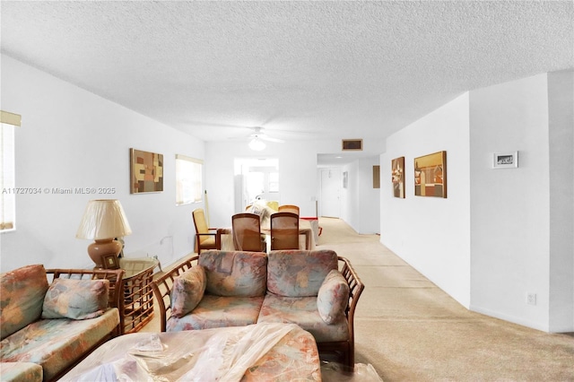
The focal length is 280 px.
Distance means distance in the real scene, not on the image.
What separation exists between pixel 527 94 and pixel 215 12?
3022 mm

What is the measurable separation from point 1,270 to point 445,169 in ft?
14.8

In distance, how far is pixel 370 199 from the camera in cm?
809

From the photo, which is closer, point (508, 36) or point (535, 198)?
point (508, 36)

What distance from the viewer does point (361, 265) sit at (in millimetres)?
4859

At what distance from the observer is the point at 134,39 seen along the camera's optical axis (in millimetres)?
2020

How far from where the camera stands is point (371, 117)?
14.4 ft

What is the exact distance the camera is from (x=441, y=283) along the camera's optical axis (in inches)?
147

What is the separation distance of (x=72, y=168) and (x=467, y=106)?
13.9 ft

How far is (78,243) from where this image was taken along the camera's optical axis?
2.90 m

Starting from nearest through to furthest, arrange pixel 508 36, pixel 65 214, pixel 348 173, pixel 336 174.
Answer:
pixel 508 36
pixel 65 214
pixel 348 173
pixel 336 174

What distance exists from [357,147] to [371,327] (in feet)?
14.2

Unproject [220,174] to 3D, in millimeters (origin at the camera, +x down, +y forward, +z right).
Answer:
(-389, 6621, -1566)

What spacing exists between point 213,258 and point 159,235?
2453mm

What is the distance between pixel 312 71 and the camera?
8.59ft

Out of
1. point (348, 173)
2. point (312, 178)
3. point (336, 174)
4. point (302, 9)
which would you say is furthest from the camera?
point (336, 174)

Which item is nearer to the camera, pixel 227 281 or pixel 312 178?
pixel 227 281

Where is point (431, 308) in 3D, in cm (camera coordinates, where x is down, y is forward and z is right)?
(132, 318, 163)

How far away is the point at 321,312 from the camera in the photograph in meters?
2.04

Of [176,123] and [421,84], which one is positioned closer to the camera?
[421,84]

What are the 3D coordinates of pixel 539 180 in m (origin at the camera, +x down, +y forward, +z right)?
(-0.10, 2.72, 2.43)

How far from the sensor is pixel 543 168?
2.70 meters

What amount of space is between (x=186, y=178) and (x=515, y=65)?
211 inches
